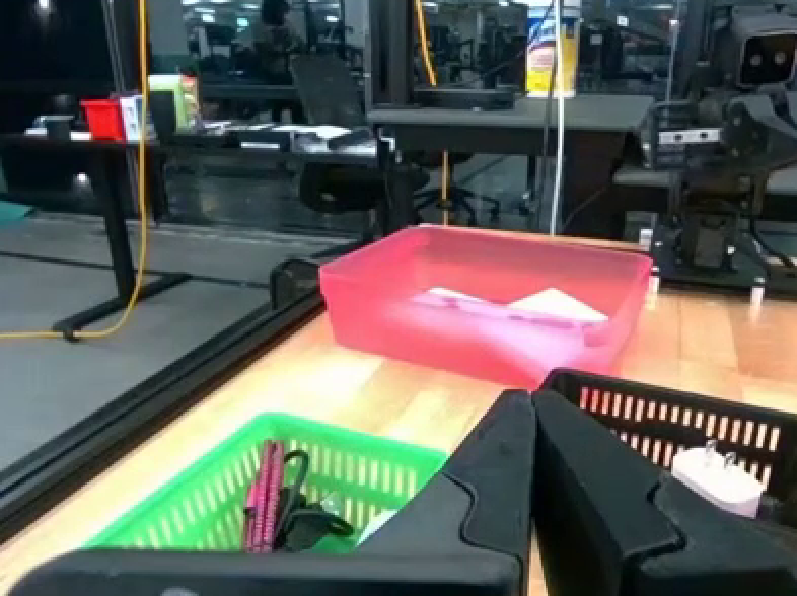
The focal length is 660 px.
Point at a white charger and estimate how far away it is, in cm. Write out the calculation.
Position in the image: (710, 473)
Endpoints: (682, 452), (758, 502)
Apparent span = sqrt((758 - 682)^2 + (502 - 452)^2) = 91 px
Physical span: about 4.3 cm
Distance = focal length * physical span / apparent span = 660 * 4.3 / 91 = 31.2 cm
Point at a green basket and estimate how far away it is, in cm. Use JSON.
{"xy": [372, 471], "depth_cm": 33.7}
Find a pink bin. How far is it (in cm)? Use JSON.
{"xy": [435, 329], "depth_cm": 52.1}
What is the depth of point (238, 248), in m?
3.813
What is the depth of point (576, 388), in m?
0.414
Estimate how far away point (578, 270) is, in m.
0.631
